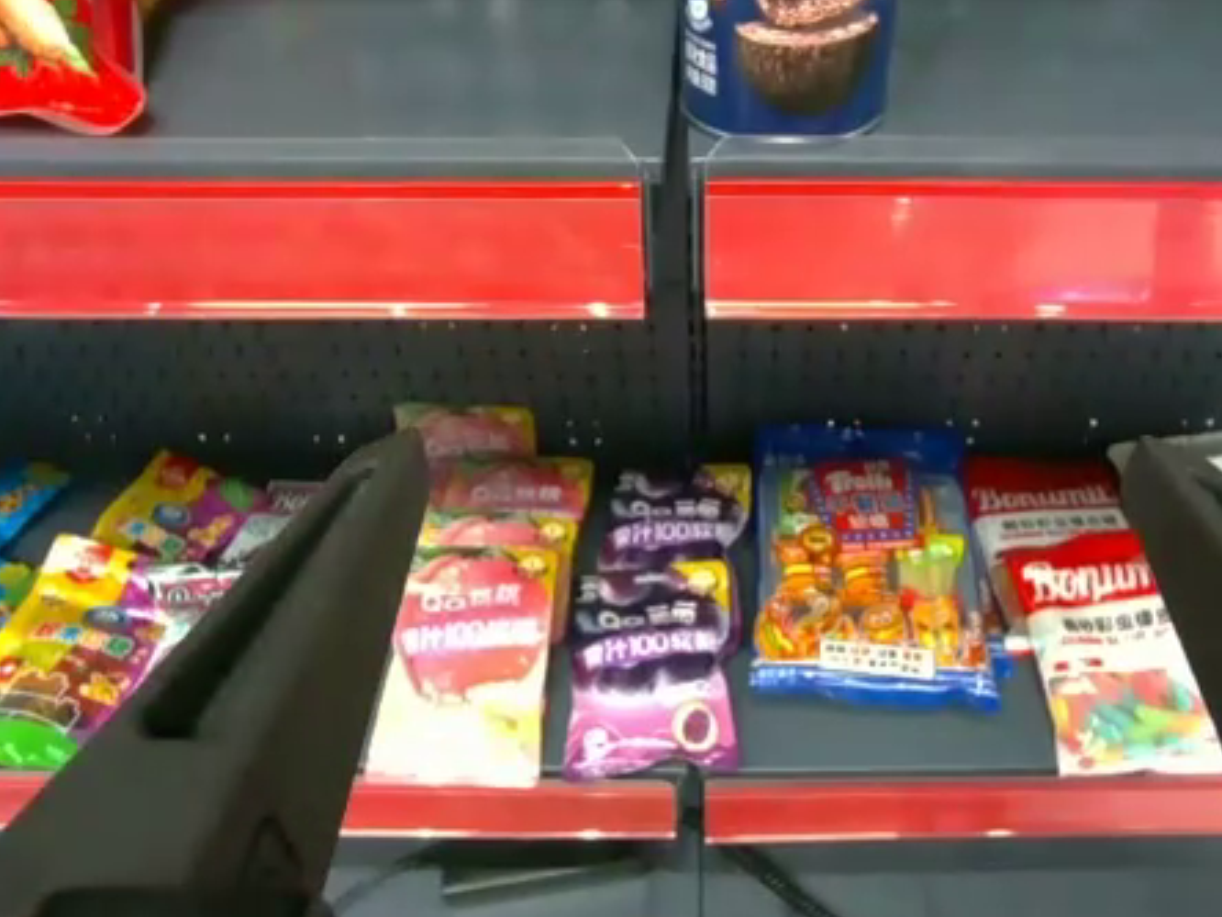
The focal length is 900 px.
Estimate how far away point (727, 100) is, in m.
0.266
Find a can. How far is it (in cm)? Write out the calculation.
Position in the image: (785, 50)
Edge pixels: (683, 67), (887, 67)
Size in pixels = 887 − 683 = 204 px
True size ≈ 6.1 cm
Depth = focal length × true size / size in pixels = 900 × 6.1 / 204 = 26.9 cm
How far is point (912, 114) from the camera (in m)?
0.281
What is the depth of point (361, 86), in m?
0.298
